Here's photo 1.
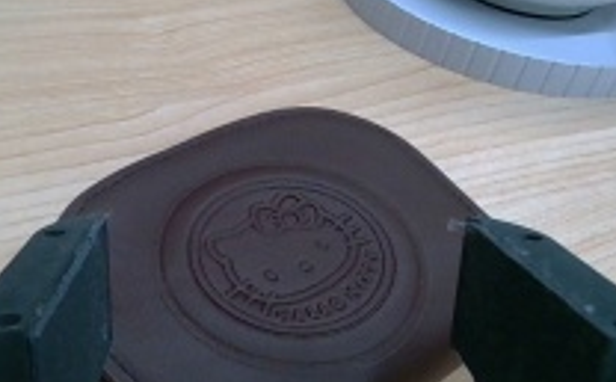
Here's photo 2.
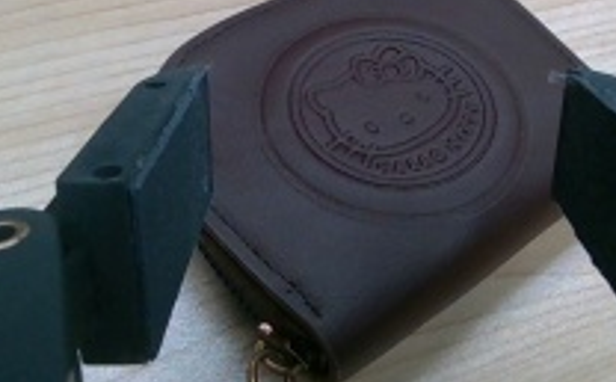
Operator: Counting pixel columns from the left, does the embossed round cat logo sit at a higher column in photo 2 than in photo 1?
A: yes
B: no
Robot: A
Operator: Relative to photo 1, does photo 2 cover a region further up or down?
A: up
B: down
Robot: B
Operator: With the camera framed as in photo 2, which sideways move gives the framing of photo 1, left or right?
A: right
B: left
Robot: A
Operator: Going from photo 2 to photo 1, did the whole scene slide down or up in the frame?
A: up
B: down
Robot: B
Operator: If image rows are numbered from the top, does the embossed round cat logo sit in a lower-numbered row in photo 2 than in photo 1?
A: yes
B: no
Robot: A
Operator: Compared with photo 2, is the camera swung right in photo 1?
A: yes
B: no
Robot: A
